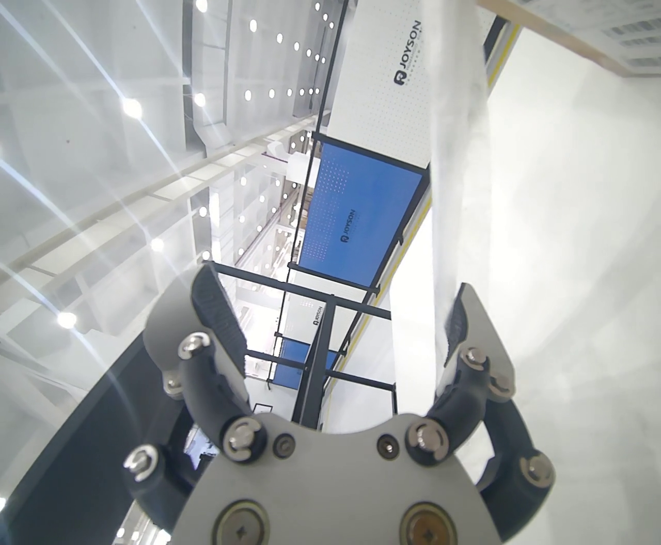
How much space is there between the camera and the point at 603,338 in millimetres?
121

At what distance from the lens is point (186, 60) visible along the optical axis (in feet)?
12.83

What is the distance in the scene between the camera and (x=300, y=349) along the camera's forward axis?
306.0cm

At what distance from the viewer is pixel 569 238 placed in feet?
0.51

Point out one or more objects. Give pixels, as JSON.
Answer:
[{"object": "pale blurry strip", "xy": [457, 155]}]

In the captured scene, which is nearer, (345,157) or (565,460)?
(565,460)

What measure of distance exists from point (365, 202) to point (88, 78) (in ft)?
12.25

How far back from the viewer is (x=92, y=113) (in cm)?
285.1

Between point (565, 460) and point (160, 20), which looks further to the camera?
point (160, 20)

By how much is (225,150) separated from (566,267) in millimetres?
5894

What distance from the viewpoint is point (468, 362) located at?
3.29 inches

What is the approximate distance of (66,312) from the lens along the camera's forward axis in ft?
9.88

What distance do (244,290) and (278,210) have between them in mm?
2037

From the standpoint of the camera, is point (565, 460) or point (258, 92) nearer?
point (565, 460)

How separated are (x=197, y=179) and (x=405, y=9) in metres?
4.07

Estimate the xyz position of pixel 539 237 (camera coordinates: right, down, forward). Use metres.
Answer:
(0.154, -0.027, 0.182)

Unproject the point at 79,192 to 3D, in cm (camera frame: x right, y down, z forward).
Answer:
(-335.8, -104.4, 298.0)

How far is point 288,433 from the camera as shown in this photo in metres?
0.06
